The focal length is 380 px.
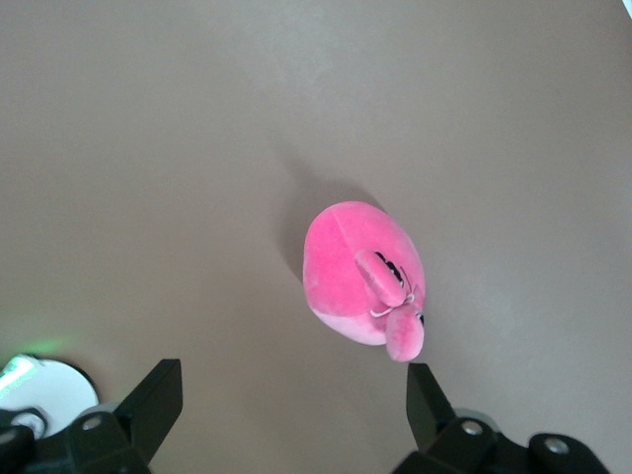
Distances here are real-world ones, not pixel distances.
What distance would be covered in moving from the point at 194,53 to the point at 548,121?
46.6cm

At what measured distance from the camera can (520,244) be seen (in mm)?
521

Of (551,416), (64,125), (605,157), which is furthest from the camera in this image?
(551,416)

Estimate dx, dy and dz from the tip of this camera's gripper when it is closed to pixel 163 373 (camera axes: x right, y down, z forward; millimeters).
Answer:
(-45, -15, -28)

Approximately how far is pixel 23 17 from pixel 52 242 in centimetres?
30.6

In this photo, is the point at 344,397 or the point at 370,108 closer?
the point at 370,108

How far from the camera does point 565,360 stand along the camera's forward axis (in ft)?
1.817

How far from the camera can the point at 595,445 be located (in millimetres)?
581

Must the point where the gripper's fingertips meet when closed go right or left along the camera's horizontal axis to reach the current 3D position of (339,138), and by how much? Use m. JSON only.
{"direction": "right", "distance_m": 0.037}

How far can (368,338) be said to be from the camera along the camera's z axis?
16.94 inches

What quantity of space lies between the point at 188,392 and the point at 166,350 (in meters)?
0.079

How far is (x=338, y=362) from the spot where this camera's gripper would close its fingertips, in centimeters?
43.9

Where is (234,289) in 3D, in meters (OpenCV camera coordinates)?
(-0.125, 0.072, 0.568)

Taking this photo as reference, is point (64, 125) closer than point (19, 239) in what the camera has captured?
Yes

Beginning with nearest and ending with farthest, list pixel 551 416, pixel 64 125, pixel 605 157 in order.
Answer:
1. pixel 605 157
2. pixel 64 125
3. pixel 551 416

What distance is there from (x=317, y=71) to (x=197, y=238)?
0.284m

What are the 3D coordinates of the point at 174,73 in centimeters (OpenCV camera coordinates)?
(-19.3, -22.4, 50.7)

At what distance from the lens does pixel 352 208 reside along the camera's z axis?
447mm

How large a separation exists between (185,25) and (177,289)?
14.38 inches

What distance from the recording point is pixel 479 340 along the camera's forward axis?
0.557 metres

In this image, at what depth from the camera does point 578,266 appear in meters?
0.521

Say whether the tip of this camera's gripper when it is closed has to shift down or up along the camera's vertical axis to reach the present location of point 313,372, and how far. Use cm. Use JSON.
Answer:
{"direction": "down", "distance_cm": 14.1}

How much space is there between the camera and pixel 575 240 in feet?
1.684

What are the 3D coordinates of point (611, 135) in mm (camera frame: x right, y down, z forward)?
(370, -133, 479)

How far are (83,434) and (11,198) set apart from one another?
2.027 feet

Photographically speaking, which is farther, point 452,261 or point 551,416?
point 551,416

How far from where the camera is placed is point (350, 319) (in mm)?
414
